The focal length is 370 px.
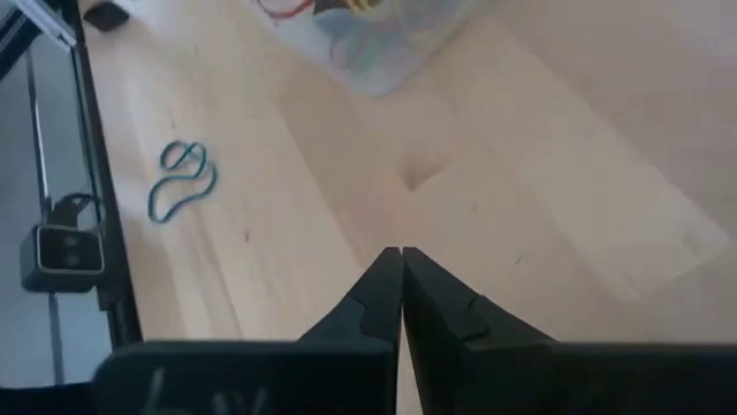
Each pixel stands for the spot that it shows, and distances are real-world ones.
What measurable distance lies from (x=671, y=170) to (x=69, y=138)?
526 mm

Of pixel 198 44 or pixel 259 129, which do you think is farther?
pixel 198 44

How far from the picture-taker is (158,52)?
37.2 cm

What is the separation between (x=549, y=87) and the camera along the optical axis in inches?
7.32

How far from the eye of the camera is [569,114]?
17.8cm

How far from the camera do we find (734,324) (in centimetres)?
13.5

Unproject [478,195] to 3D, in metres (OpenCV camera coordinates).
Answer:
(0.056, -0.006, 0.189)

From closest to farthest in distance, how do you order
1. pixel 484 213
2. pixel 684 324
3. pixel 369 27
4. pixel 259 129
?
1. pixel 684 324
2. pixel 484 213
3. pixel 369 27
4. pixel 259 129

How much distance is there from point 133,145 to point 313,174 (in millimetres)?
220

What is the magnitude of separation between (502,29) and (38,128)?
540mm

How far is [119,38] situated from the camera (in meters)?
0.419

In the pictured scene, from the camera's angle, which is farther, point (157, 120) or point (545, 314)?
point (157, 120)

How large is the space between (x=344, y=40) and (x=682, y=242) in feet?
0.712

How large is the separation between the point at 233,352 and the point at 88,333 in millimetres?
361

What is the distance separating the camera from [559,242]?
0.167 metres

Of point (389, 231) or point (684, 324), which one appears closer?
point (684, 324)

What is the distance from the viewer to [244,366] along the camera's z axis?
35 millimetres

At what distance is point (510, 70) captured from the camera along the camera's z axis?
0.648 ft

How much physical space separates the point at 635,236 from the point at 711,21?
100 mm

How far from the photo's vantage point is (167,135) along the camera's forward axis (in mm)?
328

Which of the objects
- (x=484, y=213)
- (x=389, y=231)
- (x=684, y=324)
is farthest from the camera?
(x=389, y=231)

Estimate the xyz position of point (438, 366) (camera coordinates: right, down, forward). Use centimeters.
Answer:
(1.4, 3.1, 7.2)

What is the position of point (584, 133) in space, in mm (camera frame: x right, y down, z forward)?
(102, -34, 173)
